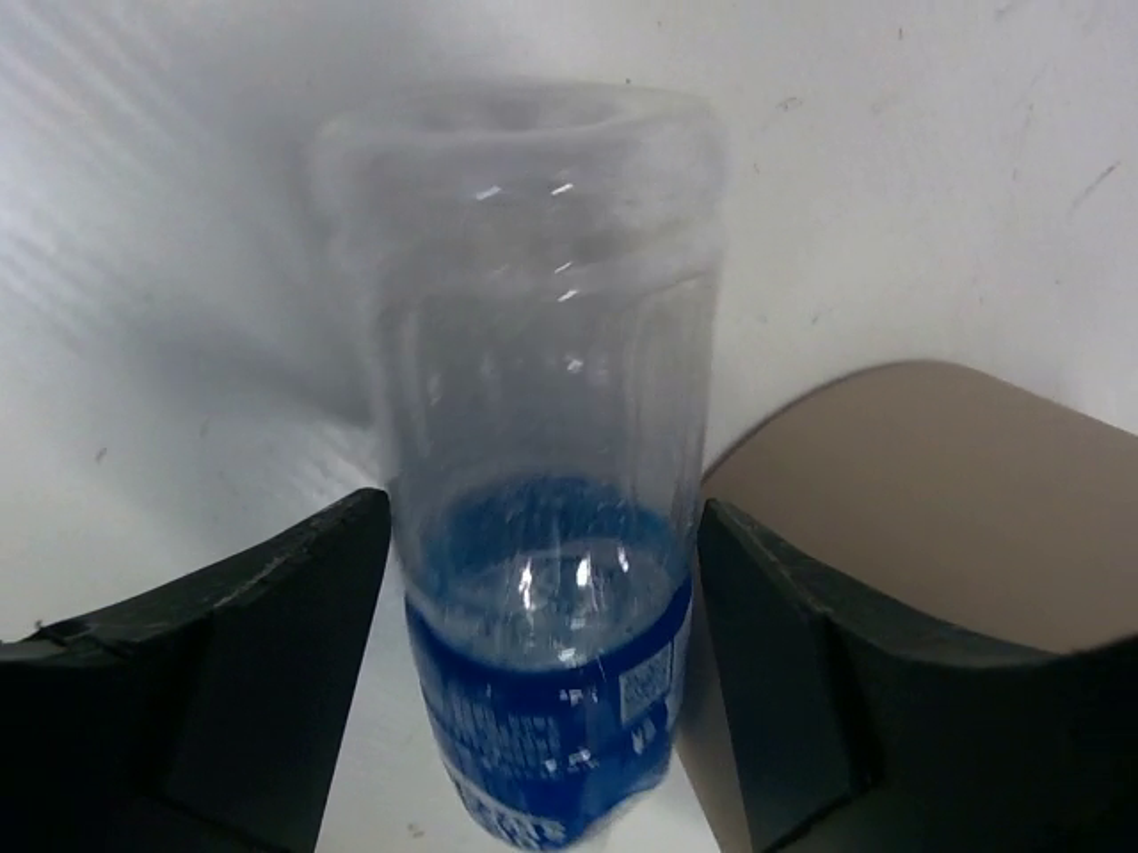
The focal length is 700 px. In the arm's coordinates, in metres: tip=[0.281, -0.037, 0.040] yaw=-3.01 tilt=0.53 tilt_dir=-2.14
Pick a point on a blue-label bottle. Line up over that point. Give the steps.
Blue-label bottle: at (536, 356)
Going straight down, the gripper lands at: (501, 443)
Error right in the image ≈ 0.009 m
Error up in the image ≈ 0.022 m
Image right, in the arm's axes = (cos(yaw), sin(yaw)) = (cos(-3.01), sin(-3.01)) = (-0.991, -0.131)
Image up, in the arm's axes = (-sin(yaw), cos(yaw)) = (0.131, -0.991)
Move = error right × image right + error up × image up = 0.009 × (-0.991, -0.131) + 0.022 × (0.131, -0.991) = (-0.006, -0.023) m
Goal = tip + move = (0.281, -0.037) + (-0.006, -0.023) = (0.275, -0.060) m
Distance to move = √((-0.006)² + (-0.023)²) = 0.024 m
Already lined up (within 0.02 m)? 0.024 ≥ 0.02, so no
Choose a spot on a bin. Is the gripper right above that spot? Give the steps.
Bin: at (925, 516)
Going straight down, the gripper lands at: (501, 443)
Error right in the image ≈ 0.081 m
Error up in the image ≈ -0.004 m
Image right, in the arm's axes = (cos(yaw), sin(yaw)) = (cos(-3.01), sin(-3.01)) = (-0.991, -0.131)
Image up, in the arm's axes = (-sin(yaw), cos(yaw)) = (0.131, -0.991)
Move = error right × image right + error up × image up = 0.081 × (-0.991, -0.131) + (-0.004) × (0.131, -0.991) = (-0.081, -0.007) m
Goal = tip + move = (0.281, -0.037) + (-0.081, -0.007) = (0.200, -0.044) m
Distance to move = √((-0.081)² + (-0.007)²) = 0.081 m
Lined up (within 0.02 m)? 0.081 ≥ 0.02, so no
